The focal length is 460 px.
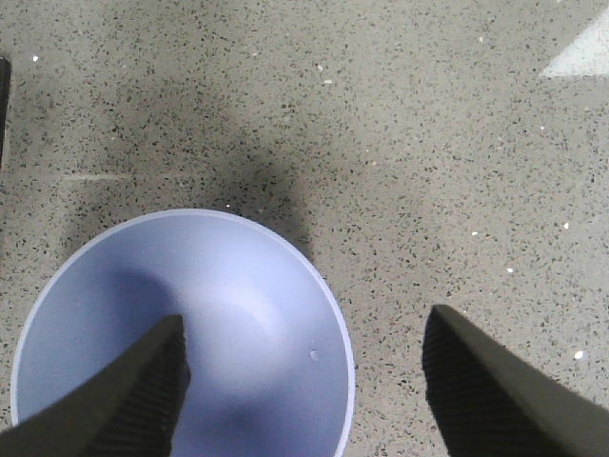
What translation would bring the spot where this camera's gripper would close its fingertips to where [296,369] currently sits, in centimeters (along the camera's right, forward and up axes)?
(-0.7, 12.8, -4.8)

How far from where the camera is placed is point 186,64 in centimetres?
30.8

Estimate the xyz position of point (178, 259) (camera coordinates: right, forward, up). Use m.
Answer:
(-0.069, 0.249, -0.022)

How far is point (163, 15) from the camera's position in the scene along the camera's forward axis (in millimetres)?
315

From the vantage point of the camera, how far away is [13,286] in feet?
0.93

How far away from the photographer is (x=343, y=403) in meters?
0.20

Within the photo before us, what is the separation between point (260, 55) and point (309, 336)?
18.5cm

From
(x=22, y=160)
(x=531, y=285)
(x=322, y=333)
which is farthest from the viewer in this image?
(x=22, y=160)

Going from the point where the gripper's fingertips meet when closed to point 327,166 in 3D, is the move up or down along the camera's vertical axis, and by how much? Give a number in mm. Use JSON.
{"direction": "up", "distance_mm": 65}

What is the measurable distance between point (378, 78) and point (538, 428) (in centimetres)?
26.6

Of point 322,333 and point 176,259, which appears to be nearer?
point 322,333

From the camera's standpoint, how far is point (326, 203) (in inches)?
11.35

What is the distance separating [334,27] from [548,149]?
6.20 inches

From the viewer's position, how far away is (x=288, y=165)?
0.29 meters

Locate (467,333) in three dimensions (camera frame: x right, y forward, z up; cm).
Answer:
(3.3, 9.8, -2.4)

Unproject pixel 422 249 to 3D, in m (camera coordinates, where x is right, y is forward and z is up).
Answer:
(0.069, 0.282, -0.019)

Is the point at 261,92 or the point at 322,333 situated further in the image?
the point at 261,92

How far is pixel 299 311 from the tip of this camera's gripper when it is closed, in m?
0.12

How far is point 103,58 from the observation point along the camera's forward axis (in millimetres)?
310

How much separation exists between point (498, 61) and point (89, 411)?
1.012 ft

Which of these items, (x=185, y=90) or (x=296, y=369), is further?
(x=185, y=90)

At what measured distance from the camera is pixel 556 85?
0.986 feet

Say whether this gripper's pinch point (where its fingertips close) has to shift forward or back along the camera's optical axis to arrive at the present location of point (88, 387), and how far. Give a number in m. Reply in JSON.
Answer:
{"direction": "back", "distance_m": 0.036}

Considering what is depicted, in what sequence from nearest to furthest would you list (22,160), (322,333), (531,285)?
1. (322,333)
2. (531,285)
3. (22,160)

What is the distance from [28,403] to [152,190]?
0.431 feet

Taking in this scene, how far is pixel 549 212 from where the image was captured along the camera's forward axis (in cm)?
28.5

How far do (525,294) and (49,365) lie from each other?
261 mm
